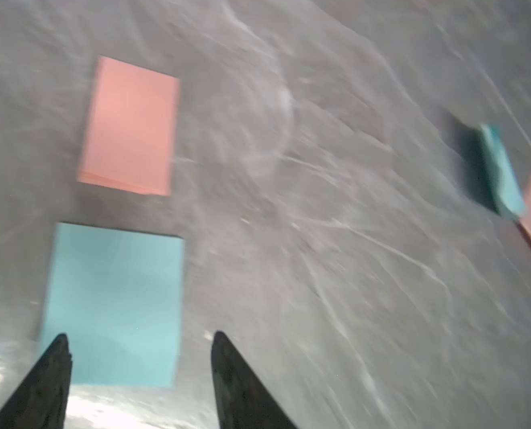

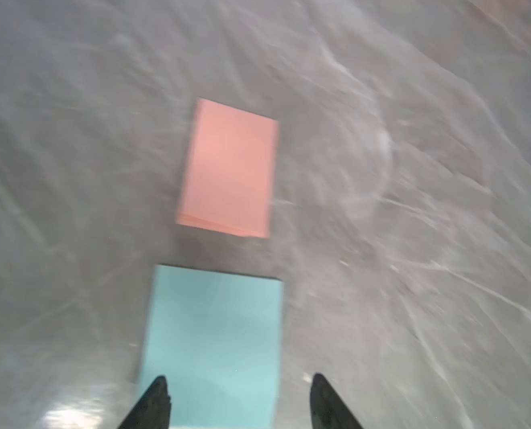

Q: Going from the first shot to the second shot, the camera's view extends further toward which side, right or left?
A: left
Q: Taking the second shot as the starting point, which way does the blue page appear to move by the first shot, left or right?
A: left
